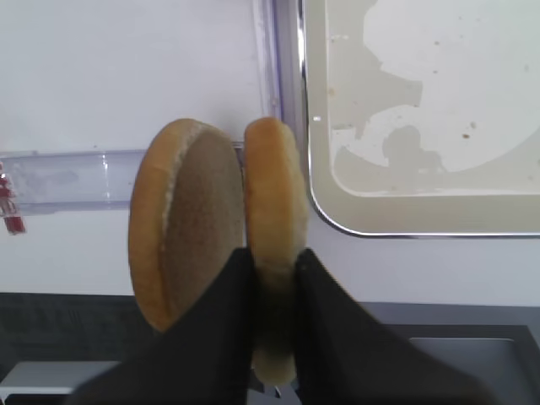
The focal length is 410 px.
Find the depth of the tray at (x=354, y=221). Report lengths in cm.
20.7
Could you estimate how far pixel (x=282, y=310) is from the camera? Report lengths in cm.
10.7
Camera distance of pixel (x=105, y=207)? Report lengths in cm.
24.4
How far do you reckon the tray at (x=354, y=221) is from pixel (x=395, y=113)? Report lengths in cm.
5.6
How distant is pixel (x=282, y=310) from pixel (x=401, y=255)? Report lengths in cm.
14.3
Please compare pixel (x=161, y=44) and pixel (x=40, y=273) and say which is nearer to the camera.
pixel (x=161, y=44)
What's the z-distance of pixel (x=401, y=255) from the camera? Report lengths in cm.
23.2
